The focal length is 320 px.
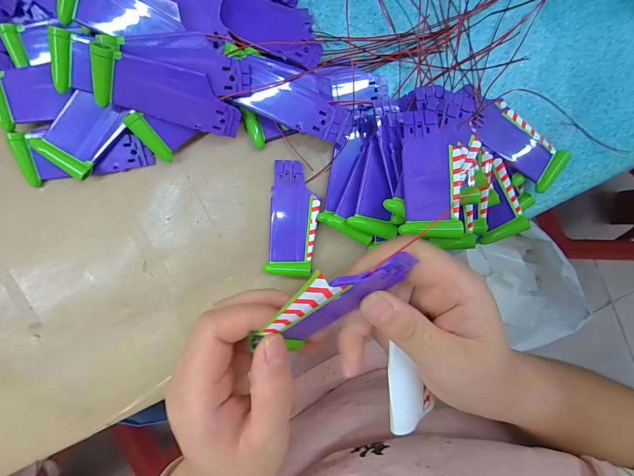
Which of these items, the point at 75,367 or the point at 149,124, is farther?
the point at 75,367

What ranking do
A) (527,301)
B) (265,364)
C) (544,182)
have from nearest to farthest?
1. (265,364)
2. (544,182)
3. (527,301)

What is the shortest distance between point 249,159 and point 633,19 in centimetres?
33.3

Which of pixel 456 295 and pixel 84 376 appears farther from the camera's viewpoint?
pixel 84 376

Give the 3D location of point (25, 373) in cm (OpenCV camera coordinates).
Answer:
(-23.0, 10.7, 25.0)

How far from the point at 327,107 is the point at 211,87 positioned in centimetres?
7.9

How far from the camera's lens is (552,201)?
0.268m

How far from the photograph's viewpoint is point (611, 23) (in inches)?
10.25

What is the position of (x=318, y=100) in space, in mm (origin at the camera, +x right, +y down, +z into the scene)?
(1, -96, 222)

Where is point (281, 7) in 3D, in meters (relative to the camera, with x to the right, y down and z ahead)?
(-0.026, -0.171, 0.236)

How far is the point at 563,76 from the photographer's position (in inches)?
10.23

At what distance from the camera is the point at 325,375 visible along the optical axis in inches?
12.47

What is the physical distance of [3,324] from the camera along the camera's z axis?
0.243 m

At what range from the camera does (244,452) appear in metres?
0.153

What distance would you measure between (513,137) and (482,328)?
0.556ft

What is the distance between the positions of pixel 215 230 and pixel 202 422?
0.470 feet

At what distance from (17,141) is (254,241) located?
17.7 centimetres

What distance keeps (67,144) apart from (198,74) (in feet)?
0.355

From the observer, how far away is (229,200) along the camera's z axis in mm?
253

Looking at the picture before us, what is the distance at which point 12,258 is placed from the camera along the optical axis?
0.243m

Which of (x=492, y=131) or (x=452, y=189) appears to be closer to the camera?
(x=452, y=189)

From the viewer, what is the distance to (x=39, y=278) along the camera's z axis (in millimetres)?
245

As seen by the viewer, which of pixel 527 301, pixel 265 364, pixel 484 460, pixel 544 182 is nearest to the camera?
pixel 265 364
